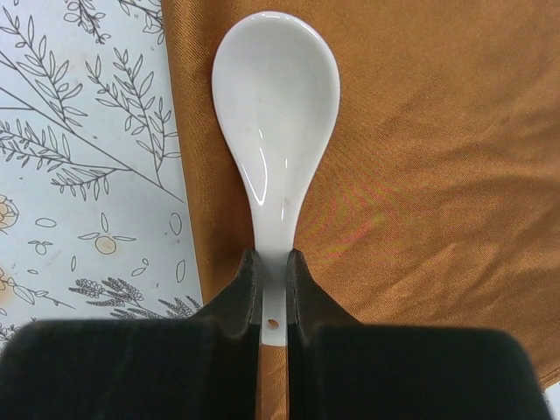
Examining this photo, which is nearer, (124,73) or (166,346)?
(166,346)

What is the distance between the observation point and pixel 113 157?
137 mm

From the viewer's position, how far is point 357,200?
15.1cm

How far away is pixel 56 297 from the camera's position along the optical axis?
6.38 inches

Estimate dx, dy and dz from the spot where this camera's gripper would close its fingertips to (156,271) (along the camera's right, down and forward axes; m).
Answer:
(-0.057, 0.008, 0.011)

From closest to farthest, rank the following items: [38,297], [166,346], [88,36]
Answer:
[166,346] → [88,36] → [38,297]

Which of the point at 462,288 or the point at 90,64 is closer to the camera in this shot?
the point at 90,64

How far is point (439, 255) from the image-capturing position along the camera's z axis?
0.17 m

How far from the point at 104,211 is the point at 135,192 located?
1.7 cm

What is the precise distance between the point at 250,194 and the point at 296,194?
1.7 cm

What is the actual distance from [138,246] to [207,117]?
0.224ft

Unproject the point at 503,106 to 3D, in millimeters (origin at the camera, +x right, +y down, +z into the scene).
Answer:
(91, -44, 138)

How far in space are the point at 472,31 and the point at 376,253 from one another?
97 millimetres

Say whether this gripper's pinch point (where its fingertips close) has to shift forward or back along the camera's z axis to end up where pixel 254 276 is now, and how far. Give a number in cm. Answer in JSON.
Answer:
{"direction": "back", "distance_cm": 4.1}

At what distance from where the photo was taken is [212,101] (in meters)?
0.12

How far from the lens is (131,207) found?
0.15 meters

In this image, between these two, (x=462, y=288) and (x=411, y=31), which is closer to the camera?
(x=411, y=31)

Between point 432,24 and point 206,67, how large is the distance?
0.08 m

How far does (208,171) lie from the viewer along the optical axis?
136mm

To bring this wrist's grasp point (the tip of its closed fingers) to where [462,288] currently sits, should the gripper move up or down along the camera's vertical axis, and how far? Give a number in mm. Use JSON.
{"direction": "down", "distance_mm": 19}

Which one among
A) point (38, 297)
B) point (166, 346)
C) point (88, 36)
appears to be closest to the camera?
point (166, 346)

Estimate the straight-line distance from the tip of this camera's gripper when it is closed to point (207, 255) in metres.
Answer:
0.03

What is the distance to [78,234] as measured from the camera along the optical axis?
0.15m

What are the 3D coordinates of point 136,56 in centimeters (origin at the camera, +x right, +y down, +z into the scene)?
(-5.1, -5.7, 12.2)

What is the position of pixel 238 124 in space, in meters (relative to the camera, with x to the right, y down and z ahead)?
(-0.015, -0.032, 0.123)

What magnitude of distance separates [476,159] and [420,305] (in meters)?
0.08

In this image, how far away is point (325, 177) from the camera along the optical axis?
14.5 centimetres
